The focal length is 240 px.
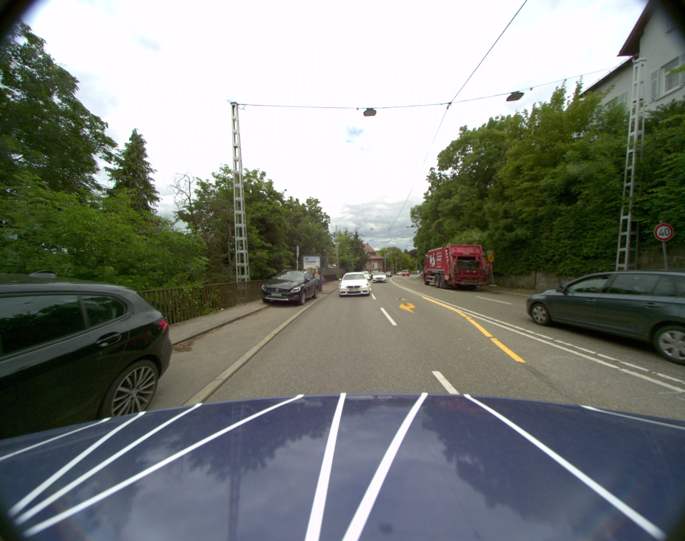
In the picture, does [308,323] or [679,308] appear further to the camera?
[308,323]

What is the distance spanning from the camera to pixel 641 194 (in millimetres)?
9531

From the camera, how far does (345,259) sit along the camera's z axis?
1792 inches

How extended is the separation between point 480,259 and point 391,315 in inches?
491

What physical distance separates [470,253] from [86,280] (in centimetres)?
1975

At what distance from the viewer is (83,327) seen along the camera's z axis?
6.99 feet

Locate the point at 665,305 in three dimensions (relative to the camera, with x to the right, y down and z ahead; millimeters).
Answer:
(5108, 508, 3822)

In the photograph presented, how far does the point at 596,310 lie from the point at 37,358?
8130 millimetres

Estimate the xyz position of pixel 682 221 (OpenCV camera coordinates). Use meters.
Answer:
(11.44, -1.75, 8.12)

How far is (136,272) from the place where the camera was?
7.94 m

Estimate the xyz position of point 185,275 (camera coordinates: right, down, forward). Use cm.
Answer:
(-713, 10, 1082)

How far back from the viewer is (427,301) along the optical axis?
12072 mm

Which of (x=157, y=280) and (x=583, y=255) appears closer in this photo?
(x=157, y=280)

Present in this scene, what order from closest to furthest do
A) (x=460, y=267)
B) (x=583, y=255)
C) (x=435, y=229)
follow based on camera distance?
(x=583, y=255) → (x=460, y=267) → (x=435, y=229)

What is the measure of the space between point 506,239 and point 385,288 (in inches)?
369

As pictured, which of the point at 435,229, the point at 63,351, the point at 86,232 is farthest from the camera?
the point at 435,229

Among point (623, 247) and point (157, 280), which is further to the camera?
point (623, 247)

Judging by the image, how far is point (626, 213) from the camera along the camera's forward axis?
31.1 ft

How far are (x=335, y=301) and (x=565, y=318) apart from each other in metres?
9.50

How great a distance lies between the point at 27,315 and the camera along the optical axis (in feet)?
5.80

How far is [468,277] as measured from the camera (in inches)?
637

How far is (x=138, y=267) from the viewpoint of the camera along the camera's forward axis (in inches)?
316

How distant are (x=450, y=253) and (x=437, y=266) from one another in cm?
354
